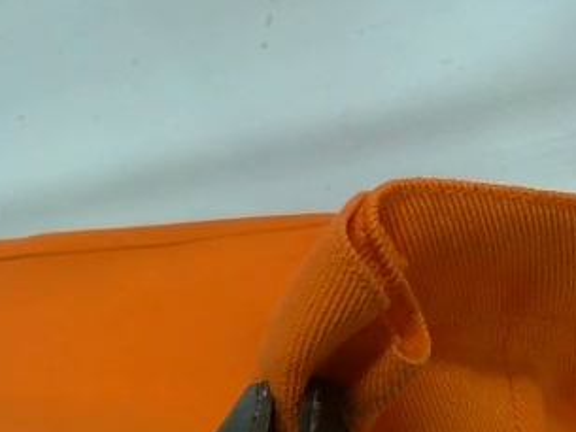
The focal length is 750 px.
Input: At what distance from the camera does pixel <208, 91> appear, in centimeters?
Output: Roughly 47.3 cm from the viewpoint.
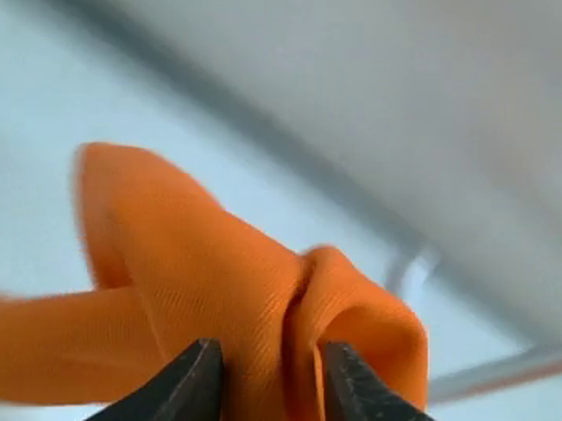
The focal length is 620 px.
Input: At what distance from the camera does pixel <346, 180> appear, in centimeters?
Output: Roughly 69.4 cm from the viewpoint.
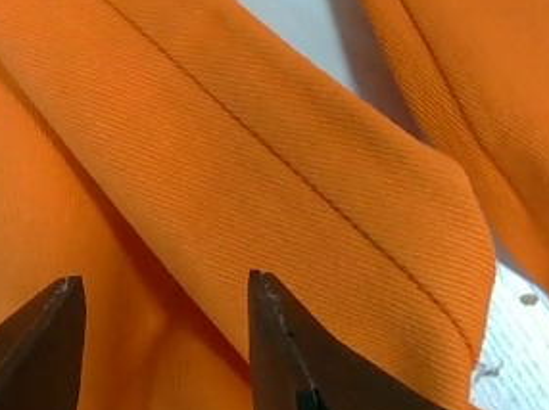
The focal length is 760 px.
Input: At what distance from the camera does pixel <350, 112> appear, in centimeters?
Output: Roughly 17.6 cm from the viewpoint.
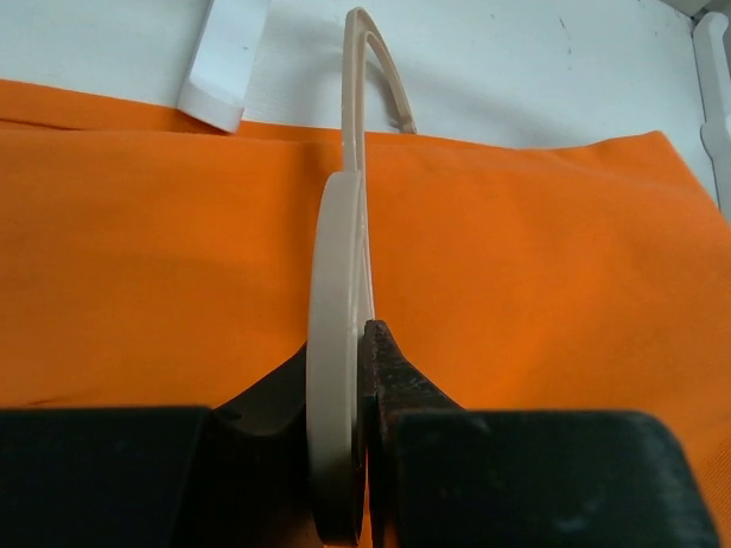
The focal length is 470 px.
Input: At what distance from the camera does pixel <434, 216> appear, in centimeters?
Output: Roughly 26.5 cm from the viewpoint.
